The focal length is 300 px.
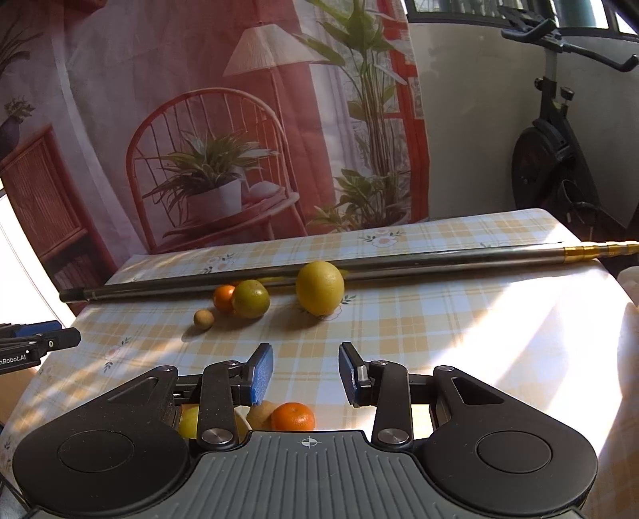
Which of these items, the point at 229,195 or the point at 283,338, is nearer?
the point at 283,338

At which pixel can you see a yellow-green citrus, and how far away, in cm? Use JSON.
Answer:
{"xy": [251, 298], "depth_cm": 34.4}

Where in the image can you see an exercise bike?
[559, 160]

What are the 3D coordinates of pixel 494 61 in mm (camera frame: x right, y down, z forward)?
(832, -967, 850)

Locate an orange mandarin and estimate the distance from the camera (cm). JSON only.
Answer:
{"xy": [223, 298], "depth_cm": 37.0}

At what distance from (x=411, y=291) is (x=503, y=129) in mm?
1249

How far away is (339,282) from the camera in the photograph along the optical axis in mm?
326

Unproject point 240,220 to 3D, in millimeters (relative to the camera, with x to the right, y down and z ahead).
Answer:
(-170, -154, 752)

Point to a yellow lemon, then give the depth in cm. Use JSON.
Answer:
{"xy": [320, 288], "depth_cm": 31.9}

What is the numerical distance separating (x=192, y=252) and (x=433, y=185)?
1.122m

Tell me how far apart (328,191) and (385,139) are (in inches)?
9.65

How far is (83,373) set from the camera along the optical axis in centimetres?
33.9

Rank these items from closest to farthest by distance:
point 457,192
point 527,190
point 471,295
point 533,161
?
point 471,295
point 533,161
point 527,190
point 457,192

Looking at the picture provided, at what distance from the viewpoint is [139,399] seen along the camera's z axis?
0.072 meters

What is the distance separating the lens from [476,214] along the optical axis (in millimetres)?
1290

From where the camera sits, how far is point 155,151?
1.918 feet

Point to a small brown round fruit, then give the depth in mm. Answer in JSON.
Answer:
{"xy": [203, 319], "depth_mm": 356}

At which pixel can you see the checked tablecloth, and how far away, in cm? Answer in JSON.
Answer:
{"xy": [419, 331], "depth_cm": 28.9}

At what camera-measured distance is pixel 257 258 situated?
1.595ft

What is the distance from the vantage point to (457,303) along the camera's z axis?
0.304m

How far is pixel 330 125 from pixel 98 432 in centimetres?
83.1

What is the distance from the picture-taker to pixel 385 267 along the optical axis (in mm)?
355

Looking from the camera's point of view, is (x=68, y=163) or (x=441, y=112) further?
(x=441, y=112)
